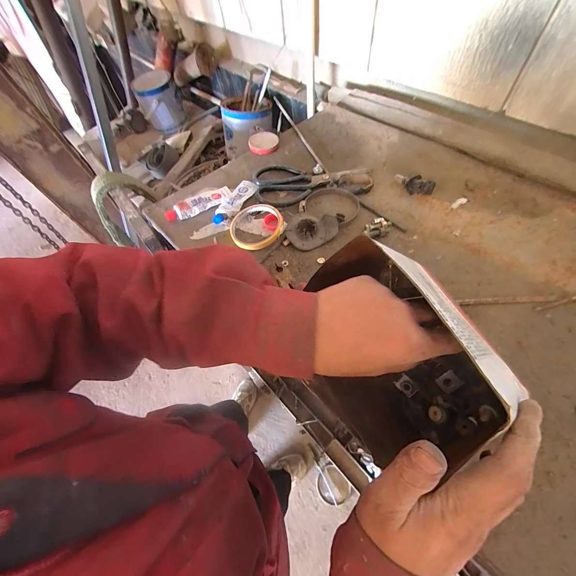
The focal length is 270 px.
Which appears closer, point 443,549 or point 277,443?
point 443,549

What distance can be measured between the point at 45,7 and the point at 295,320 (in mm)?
2000

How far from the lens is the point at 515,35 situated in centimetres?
39.8

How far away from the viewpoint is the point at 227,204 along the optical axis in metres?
0.475

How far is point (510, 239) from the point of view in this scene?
0.400 metres

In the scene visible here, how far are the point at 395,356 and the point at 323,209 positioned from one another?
13.47 inches

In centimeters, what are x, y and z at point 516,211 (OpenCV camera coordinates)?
(36.3, -12.1, 42.7)

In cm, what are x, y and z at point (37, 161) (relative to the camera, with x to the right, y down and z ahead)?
(-81.4, -41.1, 87.3)

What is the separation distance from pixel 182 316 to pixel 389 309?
0.498 feet

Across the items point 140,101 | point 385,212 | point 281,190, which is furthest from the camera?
point 140,101

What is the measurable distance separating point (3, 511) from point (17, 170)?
1.153m

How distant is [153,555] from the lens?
203 millimetres

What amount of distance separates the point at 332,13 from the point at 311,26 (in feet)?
0.169

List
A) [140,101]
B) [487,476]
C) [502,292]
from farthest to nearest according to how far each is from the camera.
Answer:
1. [140,101]
2. [502,292]
3. [487,476]

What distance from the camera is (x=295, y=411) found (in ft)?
3.946

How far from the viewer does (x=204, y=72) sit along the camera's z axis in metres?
1.063

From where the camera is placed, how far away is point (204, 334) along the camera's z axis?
7.94 inches

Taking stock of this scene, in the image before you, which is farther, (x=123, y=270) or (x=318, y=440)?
(x=318, y=440)

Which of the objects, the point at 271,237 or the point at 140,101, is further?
the point at 140,101

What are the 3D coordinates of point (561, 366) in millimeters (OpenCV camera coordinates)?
(309, 89, 304)

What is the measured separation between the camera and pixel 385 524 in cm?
16.7

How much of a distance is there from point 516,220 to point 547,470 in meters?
0.341

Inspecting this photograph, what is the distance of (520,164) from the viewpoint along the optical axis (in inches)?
18.58
